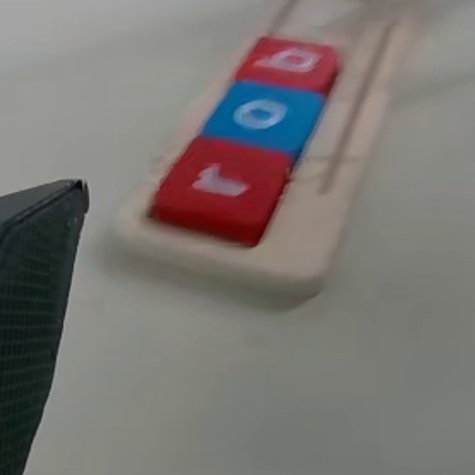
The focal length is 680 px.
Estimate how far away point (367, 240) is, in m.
0.197
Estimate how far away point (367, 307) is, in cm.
17.8
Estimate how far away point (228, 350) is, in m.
0.170
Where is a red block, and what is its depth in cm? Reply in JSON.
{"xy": [222, 189], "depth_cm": 19.8}
